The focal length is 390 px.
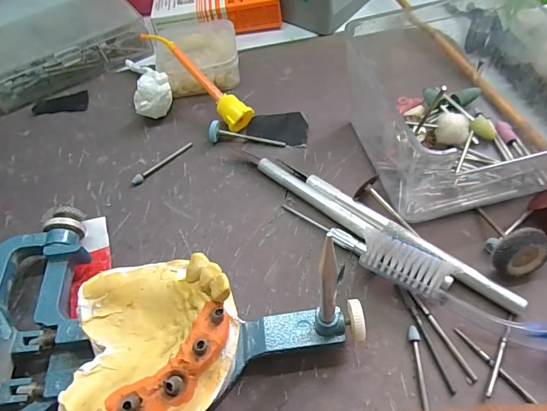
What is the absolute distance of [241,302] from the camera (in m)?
0.182

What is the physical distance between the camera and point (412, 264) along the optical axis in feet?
0.543

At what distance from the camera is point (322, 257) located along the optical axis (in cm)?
19.1

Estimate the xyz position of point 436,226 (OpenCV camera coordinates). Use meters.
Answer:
(0.082, 0.011, 0.195)

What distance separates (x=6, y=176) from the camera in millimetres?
239

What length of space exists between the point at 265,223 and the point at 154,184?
7.2 centimetres

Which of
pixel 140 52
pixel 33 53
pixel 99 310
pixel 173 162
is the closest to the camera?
pixel 99 310

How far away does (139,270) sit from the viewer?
0.147 meters

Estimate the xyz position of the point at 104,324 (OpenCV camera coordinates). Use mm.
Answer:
(-61, 43, 141)

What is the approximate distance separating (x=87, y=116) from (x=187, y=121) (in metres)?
0.072

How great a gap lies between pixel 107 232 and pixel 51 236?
27 millimetres

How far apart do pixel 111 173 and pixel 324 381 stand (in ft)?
0.551

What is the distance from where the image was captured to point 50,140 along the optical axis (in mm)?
256

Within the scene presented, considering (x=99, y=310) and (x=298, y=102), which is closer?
(x=99, y=310)

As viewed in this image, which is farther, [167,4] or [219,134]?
[167,4]

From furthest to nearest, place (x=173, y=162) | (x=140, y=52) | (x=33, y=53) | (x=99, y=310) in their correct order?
(x=140, y=52)
(x=33, y=53)
(x=173, y=162)
(x=99, y=310)

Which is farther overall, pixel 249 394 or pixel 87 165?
pixel 87 165

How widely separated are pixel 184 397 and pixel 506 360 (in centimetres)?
12.9

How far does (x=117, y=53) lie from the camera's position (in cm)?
29.8

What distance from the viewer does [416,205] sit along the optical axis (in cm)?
19.7

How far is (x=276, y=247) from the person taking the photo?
198mm

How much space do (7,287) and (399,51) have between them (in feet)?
0.889

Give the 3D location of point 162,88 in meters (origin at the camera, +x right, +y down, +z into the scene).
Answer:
(-0.069, -0.072, 0.240)
